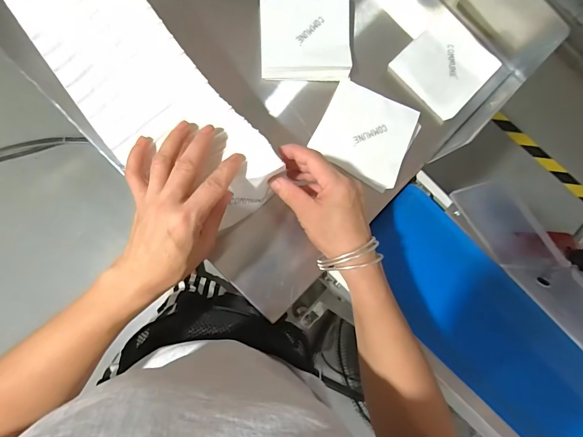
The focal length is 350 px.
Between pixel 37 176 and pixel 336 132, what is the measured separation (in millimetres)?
1304

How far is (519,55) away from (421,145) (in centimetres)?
19.1

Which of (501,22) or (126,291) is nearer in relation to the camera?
(126,291)

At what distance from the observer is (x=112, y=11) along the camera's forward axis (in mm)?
339

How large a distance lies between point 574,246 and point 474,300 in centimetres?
13.7

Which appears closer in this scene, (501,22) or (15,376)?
(15,376)

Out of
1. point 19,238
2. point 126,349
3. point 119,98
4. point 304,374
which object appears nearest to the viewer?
point 119,98

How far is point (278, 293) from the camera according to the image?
0.445 m

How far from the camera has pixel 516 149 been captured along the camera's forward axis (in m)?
1.444

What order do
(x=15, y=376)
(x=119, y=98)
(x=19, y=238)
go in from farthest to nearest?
(x=19, y=238) → (x=119, y=98) → (x=15, y=376)

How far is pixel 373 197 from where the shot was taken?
1.561 ft

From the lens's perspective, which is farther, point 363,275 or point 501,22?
point 501,22

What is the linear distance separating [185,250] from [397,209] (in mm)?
305

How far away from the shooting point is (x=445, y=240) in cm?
48.2

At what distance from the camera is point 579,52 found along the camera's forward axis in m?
1.628

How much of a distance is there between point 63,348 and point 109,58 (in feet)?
0.875

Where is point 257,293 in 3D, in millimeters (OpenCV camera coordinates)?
(-44, 97, 447)

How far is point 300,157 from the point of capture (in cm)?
35.2

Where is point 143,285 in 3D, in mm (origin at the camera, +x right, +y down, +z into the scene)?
(-128, 58, 300)

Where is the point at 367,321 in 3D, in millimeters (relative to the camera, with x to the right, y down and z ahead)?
(74, 100, 337)

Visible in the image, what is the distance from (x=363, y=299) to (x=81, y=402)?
23.4 centimetres

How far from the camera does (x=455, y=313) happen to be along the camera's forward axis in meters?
0.482

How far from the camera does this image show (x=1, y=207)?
4.149 feet
